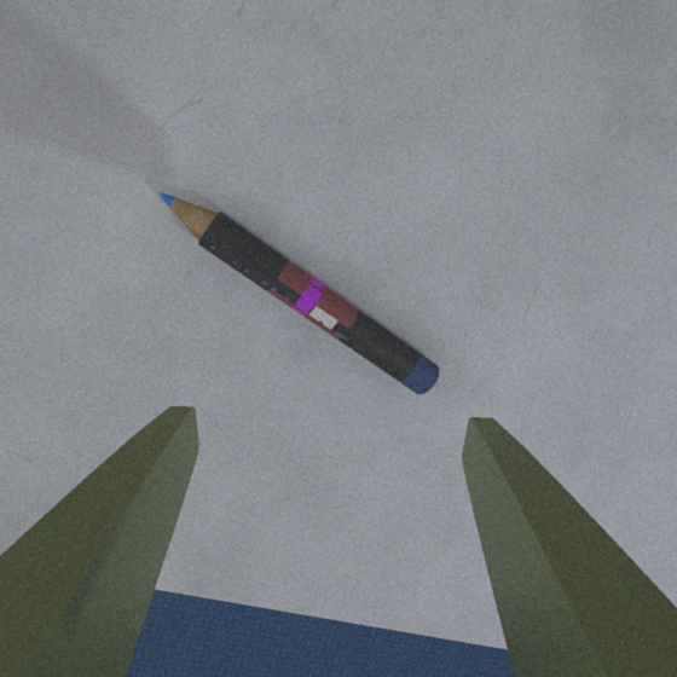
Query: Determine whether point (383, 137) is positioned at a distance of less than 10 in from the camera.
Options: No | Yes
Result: Yes
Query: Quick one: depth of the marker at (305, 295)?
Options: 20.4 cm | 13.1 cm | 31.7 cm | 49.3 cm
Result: 20.4 cm
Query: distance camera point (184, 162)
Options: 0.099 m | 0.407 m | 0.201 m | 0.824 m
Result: 0.201 m
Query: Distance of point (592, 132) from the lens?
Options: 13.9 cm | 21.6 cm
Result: 21.6 cm
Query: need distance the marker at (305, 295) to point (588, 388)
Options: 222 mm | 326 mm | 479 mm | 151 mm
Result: 151 mm
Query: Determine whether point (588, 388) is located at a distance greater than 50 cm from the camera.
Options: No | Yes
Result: No
